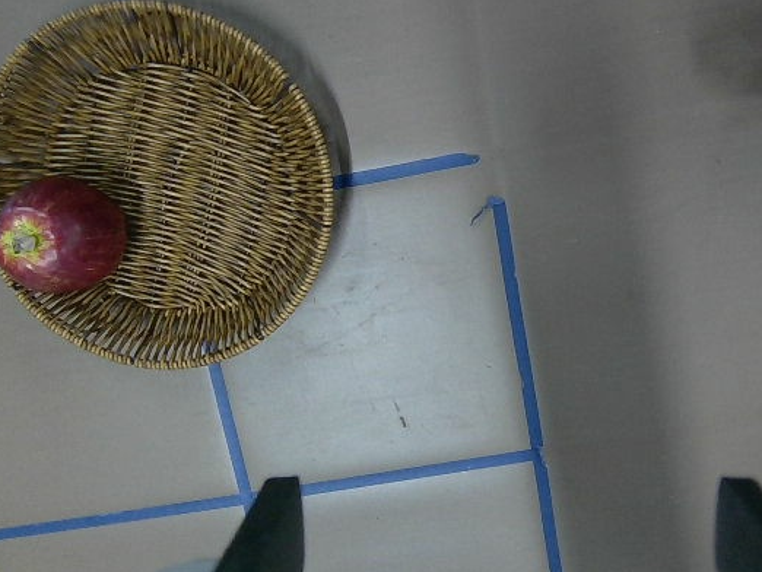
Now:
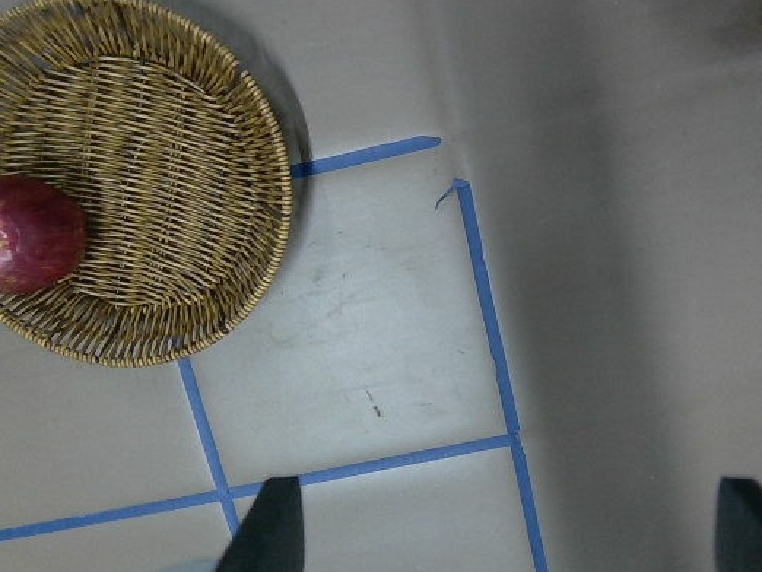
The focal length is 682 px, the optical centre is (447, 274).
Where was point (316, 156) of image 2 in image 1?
[355, 169]
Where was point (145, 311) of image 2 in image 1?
[179, 314]
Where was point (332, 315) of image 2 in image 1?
[363, 326]
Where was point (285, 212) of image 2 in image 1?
[325, 223]
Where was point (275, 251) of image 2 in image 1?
[313, 261]
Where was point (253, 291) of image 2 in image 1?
[289, 299]
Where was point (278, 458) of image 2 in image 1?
[301, 465]
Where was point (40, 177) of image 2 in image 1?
[82, 178]
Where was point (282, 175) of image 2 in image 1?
[324, 187]
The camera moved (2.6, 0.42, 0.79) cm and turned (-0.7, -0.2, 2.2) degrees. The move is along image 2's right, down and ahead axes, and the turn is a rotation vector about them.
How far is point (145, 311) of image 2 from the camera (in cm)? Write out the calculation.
In image 1: (179, 314)
Lens distortion: small
Without the rotation = (179, 314) rotated by (0.7, 0.2, -2.2) degrees = (184, 316)
Shift in x = 184 - 145 = 39 px
Pixels from centre = 184 - 447 = -263 px
Depth = (focal length · move right - pixels from centre · move ahead) / shift = (682 · 2.6 - (-263) · 0.79) / 39 = (1773.2 - (-207.77)) / 39 = 1980.97 / 39 = 50.8 cm
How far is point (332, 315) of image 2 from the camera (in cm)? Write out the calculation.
In image 1: (363, 326)
Lens distortion: small
Without the rotation = (363, 326) rotated by (0.7, 0.2, -2.2) degrees = (367, 321)
Shift in x = 367 - 332 = 35 px
Pixels from centre = 367 - 447 = -80 px
Depth = (focal length · move right - pixels from centre · move ahead) / shift = (682 · 2.6 - (-80) · 0.79) / 35 = (1773.2 - (-63.2)) / 35 = 1836.4 / 35 = 52.5 cm
